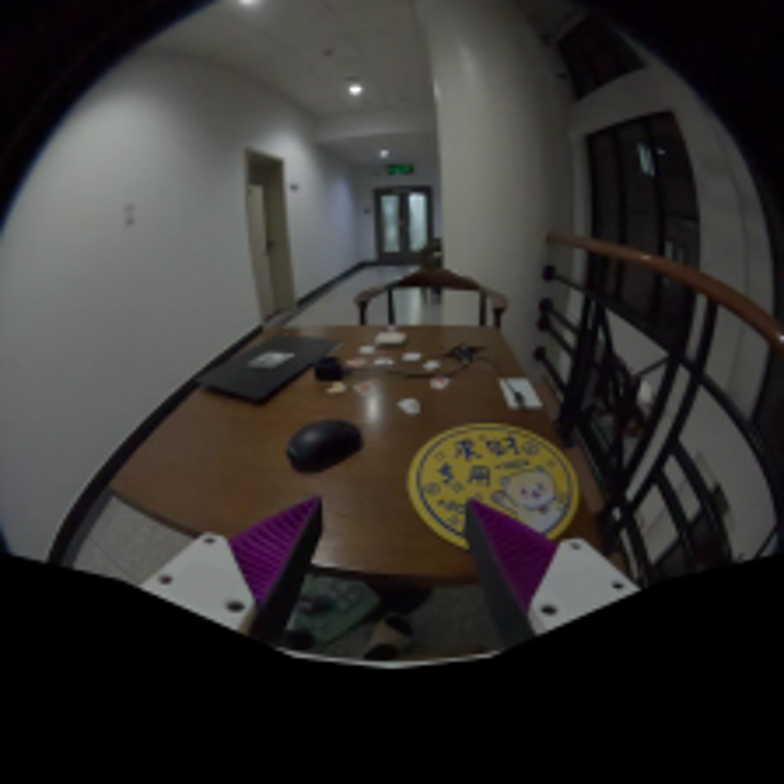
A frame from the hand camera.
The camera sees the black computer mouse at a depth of 16 inches.
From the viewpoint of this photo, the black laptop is 24 inches away.
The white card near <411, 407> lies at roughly 20 inches from the camera.
